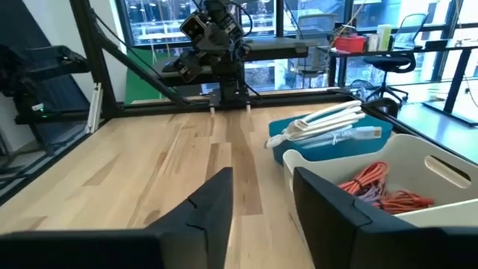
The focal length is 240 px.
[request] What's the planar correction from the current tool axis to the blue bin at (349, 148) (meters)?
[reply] 0.144m right, 0.088m down
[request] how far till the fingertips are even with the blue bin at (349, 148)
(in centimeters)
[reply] 23.1cm
